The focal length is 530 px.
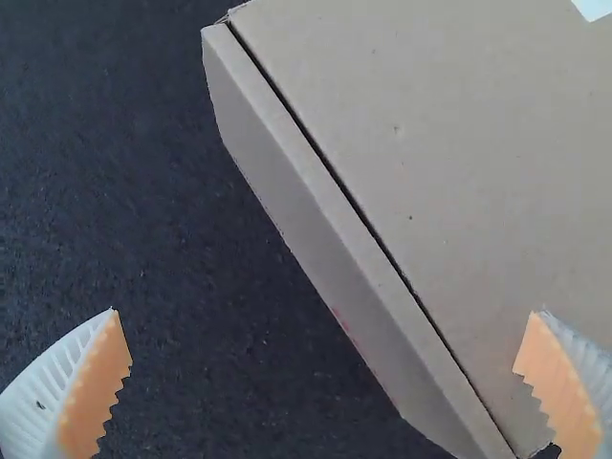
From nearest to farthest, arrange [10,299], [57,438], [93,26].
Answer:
[57,438] → [10,299] → [93,26]

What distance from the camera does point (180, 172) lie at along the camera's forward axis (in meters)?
0.190

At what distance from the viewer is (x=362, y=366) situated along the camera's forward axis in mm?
190

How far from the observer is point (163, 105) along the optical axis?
0.632 ft

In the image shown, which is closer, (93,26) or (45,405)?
(45,405)

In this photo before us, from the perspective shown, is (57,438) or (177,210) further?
(177,210)

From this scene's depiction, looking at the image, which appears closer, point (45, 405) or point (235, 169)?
point (45, 405)

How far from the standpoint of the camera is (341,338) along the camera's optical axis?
0.624 feet

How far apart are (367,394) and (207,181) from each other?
99mm

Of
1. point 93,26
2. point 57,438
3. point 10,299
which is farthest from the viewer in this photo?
point 93,26

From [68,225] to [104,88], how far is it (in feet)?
0.190

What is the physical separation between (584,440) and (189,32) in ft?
0.662

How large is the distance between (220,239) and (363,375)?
7.2cm

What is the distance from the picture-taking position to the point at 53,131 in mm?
185

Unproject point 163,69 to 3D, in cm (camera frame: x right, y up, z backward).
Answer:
(-6.7, 6.9, -19.5)

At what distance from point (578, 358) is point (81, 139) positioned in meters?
0.187

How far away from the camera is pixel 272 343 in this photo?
0.611ft

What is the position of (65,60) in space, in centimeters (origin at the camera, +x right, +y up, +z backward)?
(-11.5, 7.8, -18.9)

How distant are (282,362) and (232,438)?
0.114 ft

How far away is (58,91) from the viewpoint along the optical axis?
18.7cm

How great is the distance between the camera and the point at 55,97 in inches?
7.35

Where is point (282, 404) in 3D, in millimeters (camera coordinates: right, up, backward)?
(-17, -60, -184)

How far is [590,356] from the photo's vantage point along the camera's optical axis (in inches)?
3.88
